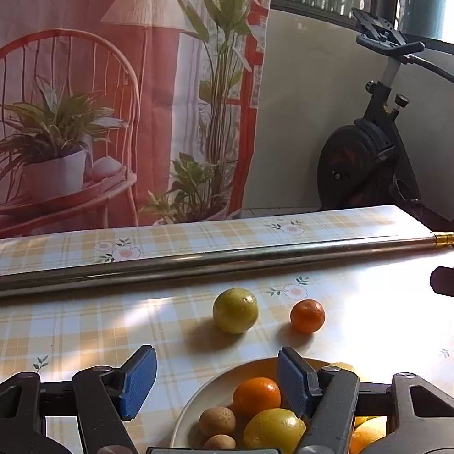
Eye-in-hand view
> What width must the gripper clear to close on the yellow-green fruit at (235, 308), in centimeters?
4.5 cm
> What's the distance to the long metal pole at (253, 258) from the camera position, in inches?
16.9 in
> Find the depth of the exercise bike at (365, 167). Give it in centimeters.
120.6 cm
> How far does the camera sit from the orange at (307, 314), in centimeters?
34.8 cm
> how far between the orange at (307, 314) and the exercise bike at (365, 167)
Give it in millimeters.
1085 mm
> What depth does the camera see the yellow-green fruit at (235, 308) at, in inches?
13.1 in
